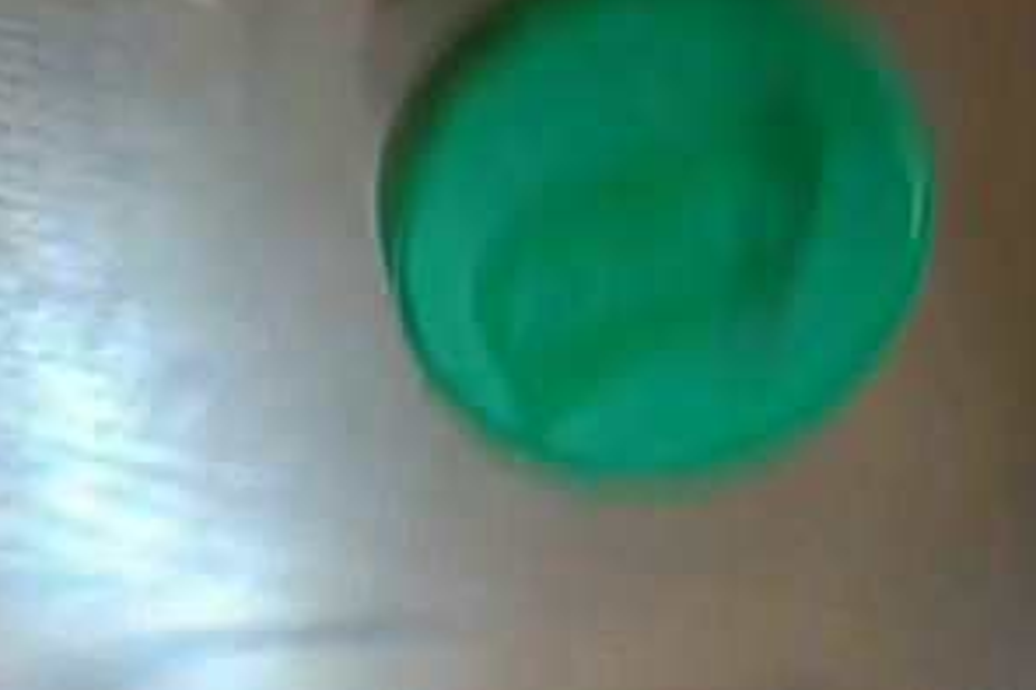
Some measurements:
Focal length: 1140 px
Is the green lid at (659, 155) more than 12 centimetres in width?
no

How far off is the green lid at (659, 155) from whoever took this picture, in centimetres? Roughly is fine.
13

